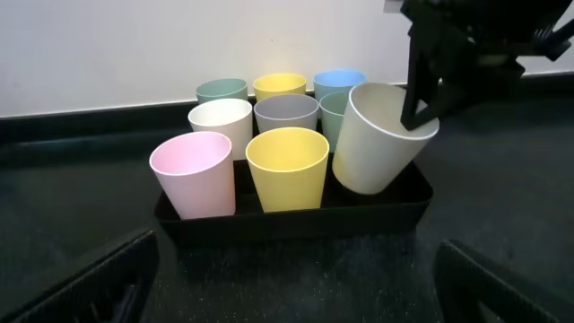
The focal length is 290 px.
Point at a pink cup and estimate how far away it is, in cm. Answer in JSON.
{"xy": [192, 158], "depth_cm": 28.0}
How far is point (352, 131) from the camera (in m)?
0.235
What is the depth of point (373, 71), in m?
0.469
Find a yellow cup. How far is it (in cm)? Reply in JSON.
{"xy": [288, 151], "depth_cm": 28.5}
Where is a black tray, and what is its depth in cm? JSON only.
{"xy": [353, 213], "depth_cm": 25.6}
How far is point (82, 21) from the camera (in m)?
0.426
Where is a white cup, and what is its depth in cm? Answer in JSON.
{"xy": [379, 146], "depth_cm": 22.2}
